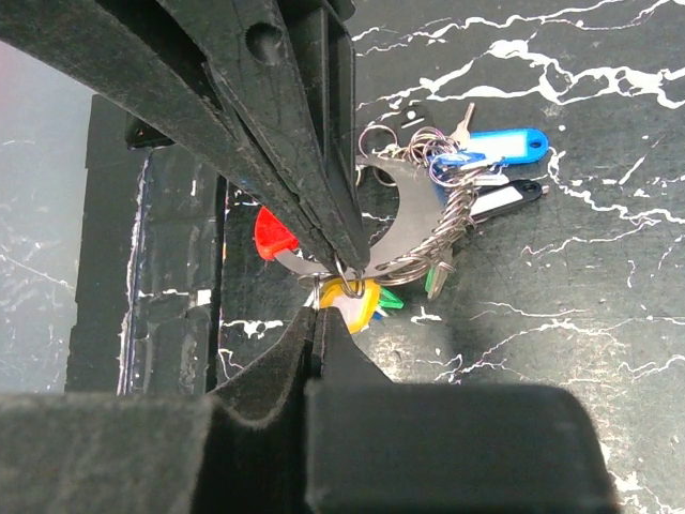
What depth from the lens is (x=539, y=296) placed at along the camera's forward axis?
0.773 feet

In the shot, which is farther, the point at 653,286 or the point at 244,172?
the point at 653,286

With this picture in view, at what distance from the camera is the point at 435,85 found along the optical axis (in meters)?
0.277

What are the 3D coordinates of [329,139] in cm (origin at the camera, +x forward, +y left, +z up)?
(13.4, 0.4, 3.4)

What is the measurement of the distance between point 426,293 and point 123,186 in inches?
9.50

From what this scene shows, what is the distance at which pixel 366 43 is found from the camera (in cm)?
29.9

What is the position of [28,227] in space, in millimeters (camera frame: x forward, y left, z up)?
(377, 258, 24)

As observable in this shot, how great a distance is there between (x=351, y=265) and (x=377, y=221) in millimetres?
128

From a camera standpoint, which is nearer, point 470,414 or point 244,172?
point 470,414

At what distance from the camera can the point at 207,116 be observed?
112 mm

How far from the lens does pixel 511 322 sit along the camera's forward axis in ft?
0.779

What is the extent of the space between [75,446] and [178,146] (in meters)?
0.340

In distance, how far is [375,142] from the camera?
28.4 centimetres

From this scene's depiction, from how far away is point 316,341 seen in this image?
10.9cm

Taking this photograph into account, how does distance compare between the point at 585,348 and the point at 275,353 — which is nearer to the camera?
the point at 275,353

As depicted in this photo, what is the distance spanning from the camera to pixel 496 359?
0.237 m

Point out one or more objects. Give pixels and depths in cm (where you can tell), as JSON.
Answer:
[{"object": "keys", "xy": [445, 182], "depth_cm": 23.3}, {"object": "keyring", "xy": [399, 220]}]

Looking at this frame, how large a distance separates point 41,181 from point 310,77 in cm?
34.7
